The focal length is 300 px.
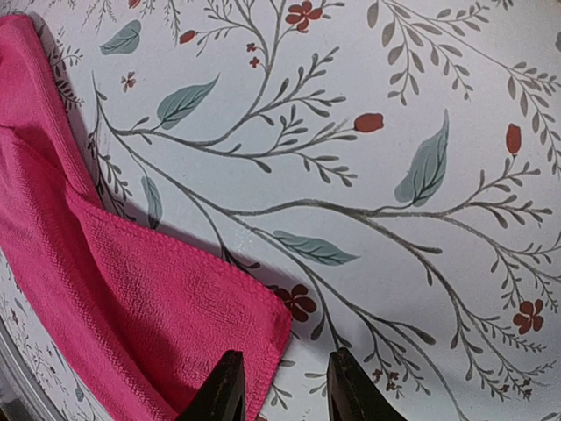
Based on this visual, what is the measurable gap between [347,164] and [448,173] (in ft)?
0.11

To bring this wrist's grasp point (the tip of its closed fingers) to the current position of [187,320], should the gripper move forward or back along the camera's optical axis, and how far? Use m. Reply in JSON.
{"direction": "forward", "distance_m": 0.026}

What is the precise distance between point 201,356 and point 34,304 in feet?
0.54

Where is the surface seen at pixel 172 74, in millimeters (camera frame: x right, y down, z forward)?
(-47, -58, 114)

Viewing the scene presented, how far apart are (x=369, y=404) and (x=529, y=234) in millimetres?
75

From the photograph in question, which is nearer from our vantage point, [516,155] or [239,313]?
[516,155]

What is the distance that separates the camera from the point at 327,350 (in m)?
0.10

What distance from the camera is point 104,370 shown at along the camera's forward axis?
0.463 ft

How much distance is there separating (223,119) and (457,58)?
87 mm

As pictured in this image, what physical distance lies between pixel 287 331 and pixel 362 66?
99 mm

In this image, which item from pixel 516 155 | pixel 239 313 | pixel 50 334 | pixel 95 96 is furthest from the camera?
pixel 50 334

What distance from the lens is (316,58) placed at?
94 mm

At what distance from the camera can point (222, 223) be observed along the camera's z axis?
0.11 meters

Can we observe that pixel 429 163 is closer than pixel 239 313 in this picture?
Yes

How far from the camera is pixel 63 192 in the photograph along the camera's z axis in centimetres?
13.5

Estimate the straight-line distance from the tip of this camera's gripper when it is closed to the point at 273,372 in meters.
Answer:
0.02

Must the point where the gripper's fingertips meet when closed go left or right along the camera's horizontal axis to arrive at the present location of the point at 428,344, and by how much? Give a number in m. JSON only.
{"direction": "right", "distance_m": 0.051}

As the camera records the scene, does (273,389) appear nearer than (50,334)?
Yes

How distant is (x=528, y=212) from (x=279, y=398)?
0.12m

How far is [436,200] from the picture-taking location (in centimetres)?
8.7

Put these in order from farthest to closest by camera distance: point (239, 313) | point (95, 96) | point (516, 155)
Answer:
point (95, 96) → point (239, 313) → point (516, 155)

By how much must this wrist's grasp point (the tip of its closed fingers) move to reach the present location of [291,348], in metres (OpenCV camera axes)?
(0.002, 0.003, 0.016)

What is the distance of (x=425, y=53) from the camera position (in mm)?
82

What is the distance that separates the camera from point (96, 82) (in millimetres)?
131

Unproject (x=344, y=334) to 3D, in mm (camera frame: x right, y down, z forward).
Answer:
(23, 46, 101)

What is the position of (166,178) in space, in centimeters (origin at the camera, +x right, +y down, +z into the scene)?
(-4.8, -1.2, 11.9)

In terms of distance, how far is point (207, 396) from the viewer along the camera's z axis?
65 millimetres
